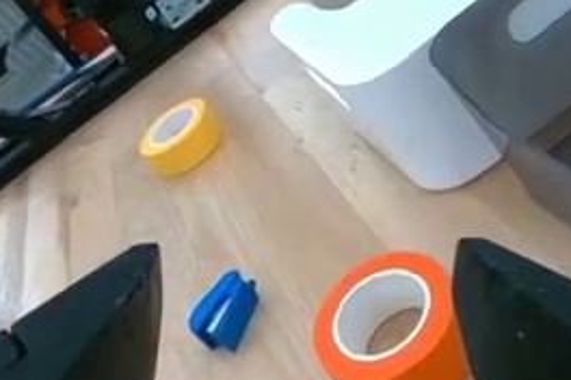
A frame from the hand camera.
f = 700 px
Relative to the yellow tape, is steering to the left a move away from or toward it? Toward
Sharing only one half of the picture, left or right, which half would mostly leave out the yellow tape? Right
